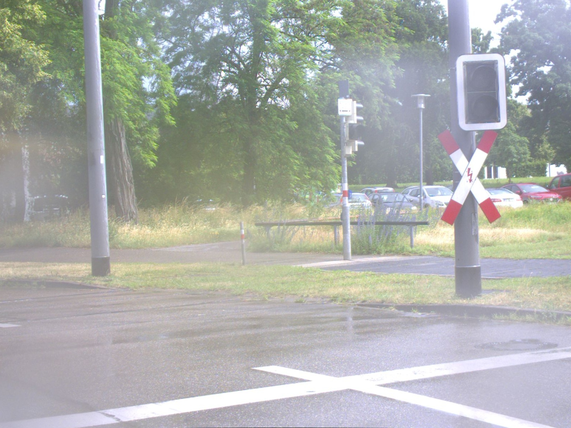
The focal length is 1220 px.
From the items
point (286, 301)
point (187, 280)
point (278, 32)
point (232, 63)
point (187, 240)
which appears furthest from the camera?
point (232, 63)

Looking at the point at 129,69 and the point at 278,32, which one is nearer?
the point at 129,69

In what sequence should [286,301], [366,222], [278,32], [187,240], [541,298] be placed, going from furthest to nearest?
1. [278,32]
2. [187,240]
3. [366,222]
4. [286,301]
5. [541,298]

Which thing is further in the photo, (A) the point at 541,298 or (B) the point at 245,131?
(B) the point at 245,131

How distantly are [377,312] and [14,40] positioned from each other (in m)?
13.3

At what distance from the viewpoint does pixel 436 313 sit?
15.6m

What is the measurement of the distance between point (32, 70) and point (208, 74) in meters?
15.3

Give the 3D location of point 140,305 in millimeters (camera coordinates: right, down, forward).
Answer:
(-2037, 1287, 17223)

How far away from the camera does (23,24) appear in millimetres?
26326

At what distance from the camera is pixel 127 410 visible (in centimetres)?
881

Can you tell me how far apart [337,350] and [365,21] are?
108ft

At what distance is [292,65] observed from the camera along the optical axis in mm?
40874

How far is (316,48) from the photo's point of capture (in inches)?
1580

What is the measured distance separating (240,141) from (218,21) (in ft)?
15.5

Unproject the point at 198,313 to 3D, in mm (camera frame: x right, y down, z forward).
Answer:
(-1127, 1281, 15829)

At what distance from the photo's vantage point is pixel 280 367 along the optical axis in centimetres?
1071

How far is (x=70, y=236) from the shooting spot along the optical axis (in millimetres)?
34428

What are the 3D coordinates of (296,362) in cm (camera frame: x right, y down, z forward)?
(10, 134, 1107)

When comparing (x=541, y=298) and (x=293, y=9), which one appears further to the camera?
(x=293, y=9)

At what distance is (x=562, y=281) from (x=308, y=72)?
75.4 ft

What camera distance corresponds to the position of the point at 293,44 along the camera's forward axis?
133ft

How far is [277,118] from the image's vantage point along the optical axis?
138ft

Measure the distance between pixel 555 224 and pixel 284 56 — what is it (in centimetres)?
1120
